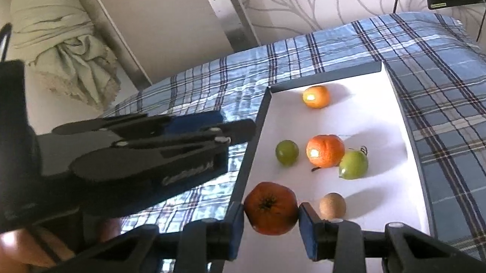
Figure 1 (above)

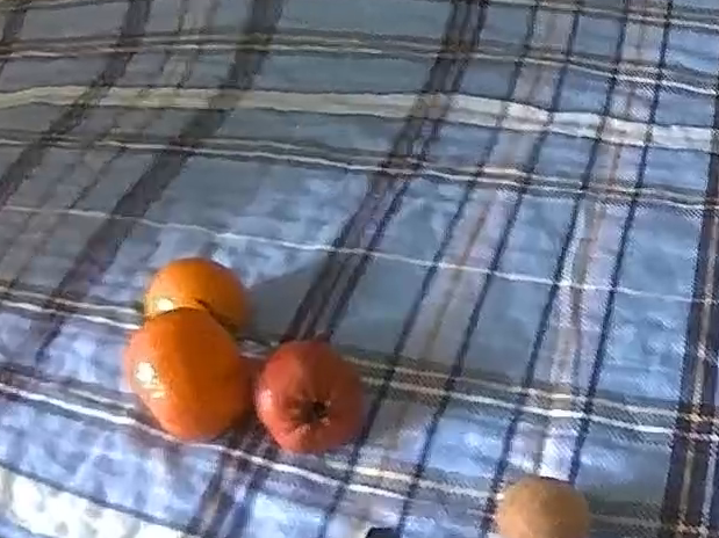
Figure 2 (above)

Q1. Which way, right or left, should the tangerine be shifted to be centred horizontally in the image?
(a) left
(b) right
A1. (b) right

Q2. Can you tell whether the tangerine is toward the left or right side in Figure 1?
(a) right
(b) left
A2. (a) right

